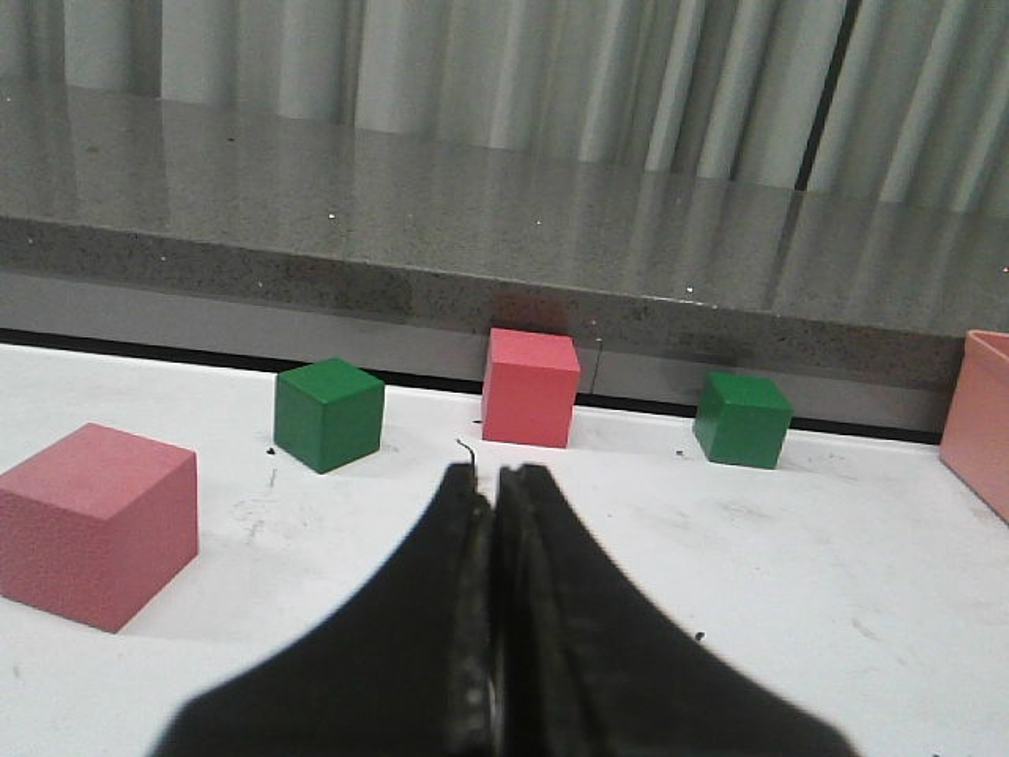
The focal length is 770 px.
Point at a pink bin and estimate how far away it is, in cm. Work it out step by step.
Location: (975, 437)
Opposite edges: (974, 330), (974, 491)
Apparent size = 491 - 330 = 161 px
Actual size ≈ 11.5 cm
Distance = focal length × actual size / apparent size = 770 × 11.5 / 161 = 55.0 cm
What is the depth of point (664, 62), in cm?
112.0
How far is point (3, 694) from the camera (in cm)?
29.9
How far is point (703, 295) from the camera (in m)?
0.590
